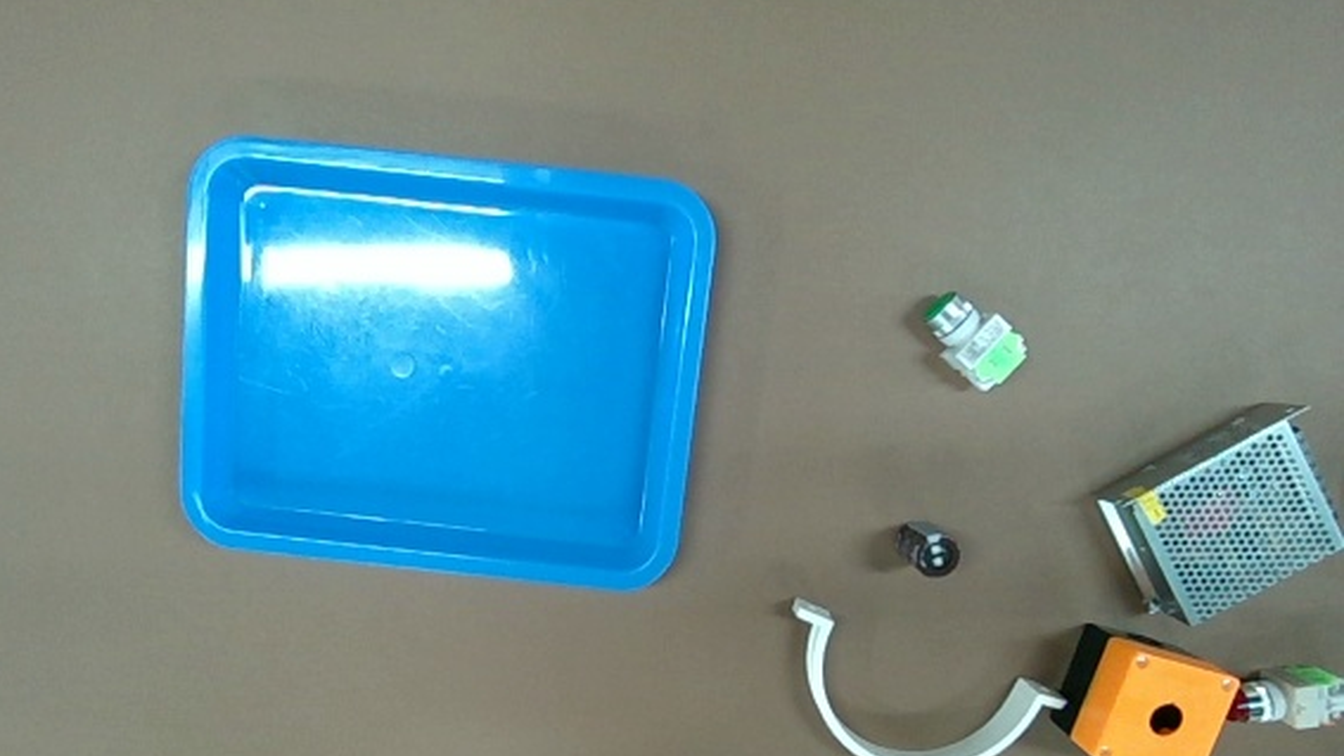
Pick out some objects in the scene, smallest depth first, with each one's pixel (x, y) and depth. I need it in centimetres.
- white green connector: [982, 349]; 58.0 cm
- black cylindrical part: [923, 546]; 58.2 cm
- metal power supply: [1229, 515]; 59.0 cm
- white green connector: [1304, 697]; 61.5 cm
- blue plastic tray: [420, 361]; 61.6 cm

